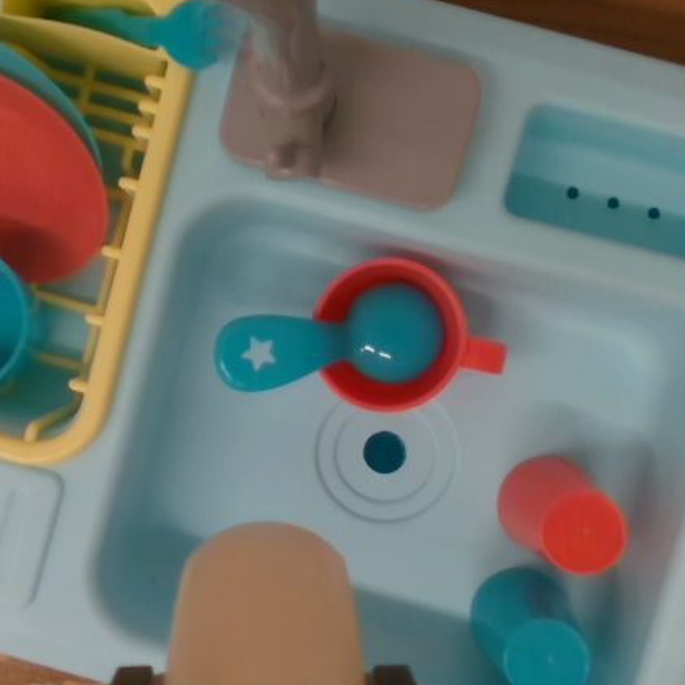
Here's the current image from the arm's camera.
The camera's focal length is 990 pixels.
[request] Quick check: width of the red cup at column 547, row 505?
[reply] 34 millimeters.
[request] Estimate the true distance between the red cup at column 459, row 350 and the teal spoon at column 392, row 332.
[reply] 29 millimeters.
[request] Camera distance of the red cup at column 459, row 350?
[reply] 372 millimeters.
